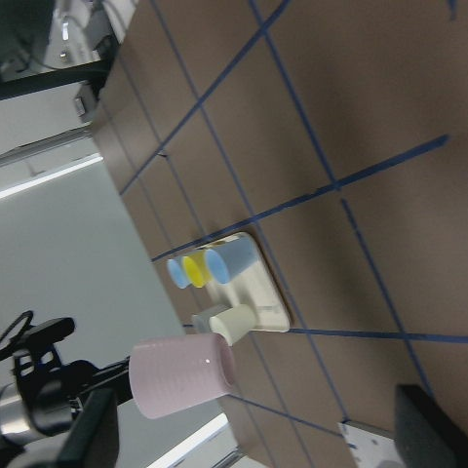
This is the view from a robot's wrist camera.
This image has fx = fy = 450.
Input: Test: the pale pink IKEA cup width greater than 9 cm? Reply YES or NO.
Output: NO
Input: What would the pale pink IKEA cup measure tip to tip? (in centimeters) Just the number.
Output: 9.8
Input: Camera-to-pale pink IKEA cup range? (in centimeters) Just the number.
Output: 40.9
